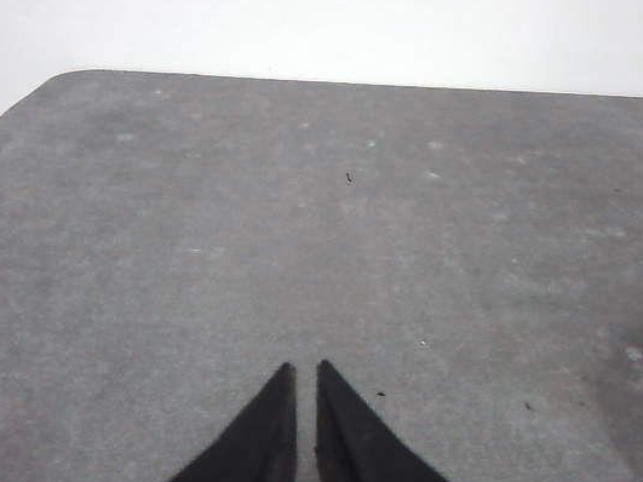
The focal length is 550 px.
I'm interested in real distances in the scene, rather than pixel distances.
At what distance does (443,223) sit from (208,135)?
25.6 centimetres

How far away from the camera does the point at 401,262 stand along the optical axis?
0.378 metres

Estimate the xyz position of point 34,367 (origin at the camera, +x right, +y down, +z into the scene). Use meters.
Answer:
(-0.145, 0.064, 0.275)

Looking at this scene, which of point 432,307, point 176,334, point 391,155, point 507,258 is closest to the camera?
point 176,334

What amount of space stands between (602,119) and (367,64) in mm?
289

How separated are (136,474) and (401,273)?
20.4 cm

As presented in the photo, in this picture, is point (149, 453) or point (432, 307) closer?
point (149, 453)

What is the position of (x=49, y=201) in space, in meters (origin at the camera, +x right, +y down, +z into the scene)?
(-0.207, -0.030, 0.415)

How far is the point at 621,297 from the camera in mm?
360

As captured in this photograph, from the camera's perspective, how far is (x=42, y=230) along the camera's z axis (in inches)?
15.00

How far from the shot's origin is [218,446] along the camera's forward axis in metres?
0.086

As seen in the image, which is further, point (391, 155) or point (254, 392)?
point (391, 155)

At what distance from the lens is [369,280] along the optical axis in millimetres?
357

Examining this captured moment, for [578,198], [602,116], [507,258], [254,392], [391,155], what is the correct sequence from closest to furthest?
[254,392] → [507,258] → [578,198] → [391,155] → [602,116]

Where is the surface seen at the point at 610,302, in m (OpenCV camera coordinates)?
(0.183, 0.039, 0.355)

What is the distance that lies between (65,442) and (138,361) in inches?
2.11

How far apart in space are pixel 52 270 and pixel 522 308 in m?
0.294

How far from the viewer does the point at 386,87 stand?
28.24 inches

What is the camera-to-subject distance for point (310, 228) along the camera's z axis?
407mm

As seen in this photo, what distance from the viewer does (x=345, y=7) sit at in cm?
67.6

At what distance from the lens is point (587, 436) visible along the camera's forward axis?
0.863ft

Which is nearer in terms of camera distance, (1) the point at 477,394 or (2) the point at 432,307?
(1) the point at 477,394

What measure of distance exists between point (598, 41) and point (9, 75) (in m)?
0.752
